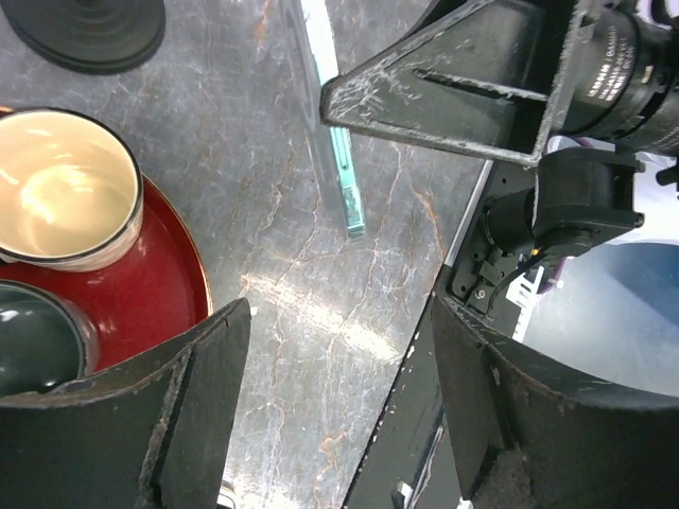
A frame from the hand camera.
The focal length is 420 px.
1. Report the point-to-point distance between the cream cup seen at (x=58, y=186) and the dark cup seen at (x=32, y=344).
approx. 0.110 metres
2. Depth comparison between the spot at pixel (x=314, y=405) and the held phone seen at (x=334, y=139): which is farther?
the spot at pixel (x=314, y=405)
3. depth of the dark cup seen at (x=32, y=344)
approx. 0.276 metres
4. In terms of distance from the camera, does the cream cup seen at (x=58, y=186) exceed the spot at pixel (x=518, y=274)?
no
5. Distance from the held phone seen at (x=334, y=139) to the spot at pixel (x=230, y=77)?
approx. 0.254 metres
